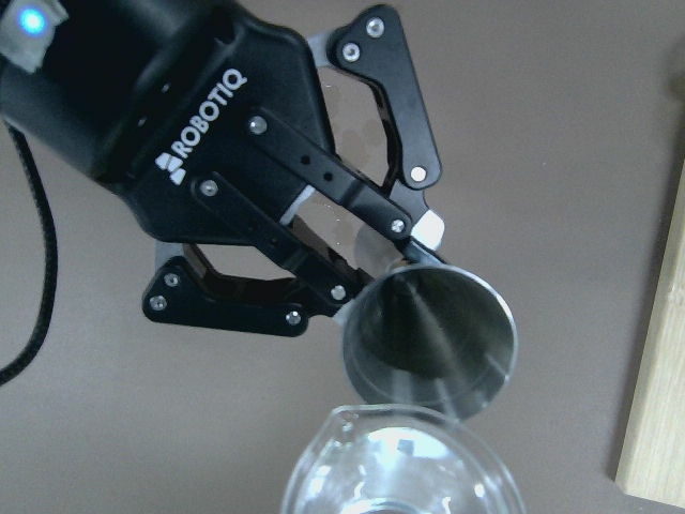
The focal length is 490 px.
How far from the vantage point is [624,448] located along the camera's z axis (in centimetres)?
35.1

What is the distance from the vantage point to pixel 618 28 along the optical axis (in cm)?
35.1

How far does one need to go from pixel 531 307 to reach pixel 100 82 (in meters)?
0.32

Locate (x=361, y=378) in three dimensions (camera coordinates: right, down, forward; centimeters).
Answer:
(0.5, 3.5, 14.1)

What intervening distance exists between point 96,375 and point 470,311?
380 millimetres

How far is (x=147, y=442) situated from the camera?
41.7cm

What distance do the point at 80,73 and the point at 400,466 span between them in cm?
13.2

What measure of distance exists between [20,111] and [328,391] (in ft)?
1.00

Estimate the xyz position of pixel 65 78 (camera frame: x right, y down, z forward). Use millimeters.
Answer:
(-74, -47, 131)

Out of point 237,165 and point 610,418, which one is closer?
point 237,165

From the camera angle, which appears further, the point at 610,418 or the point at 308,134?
the point at 610,418

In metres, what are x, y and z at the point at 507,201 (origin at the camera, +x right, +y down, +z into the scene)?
(0.121, -0.040, 0.366)

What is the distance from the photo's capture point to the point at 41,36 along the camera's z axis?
0.12 m

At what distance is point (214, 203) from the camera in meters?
0.16

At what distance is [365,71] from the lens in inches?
6.00

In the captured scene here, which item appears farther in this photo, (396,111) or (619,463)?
(619,463)

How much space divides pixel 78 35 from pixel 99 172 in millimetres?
39

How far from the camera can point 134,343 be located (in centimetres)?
41.7

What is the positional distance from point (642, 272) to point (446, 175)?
0.509ft

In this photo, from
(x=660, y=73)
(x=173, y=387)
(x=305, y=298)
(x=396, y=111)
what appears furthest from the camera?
(x=173, y=387)

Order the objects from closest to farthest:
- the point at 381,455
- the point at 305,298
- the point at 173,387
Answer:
1. the point at 381,455
2. the point at 305,298
3. the point at 173,387

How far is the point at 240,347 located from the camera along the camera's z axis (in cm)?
40.2

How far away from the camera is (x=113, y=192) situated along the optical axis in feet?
0.53
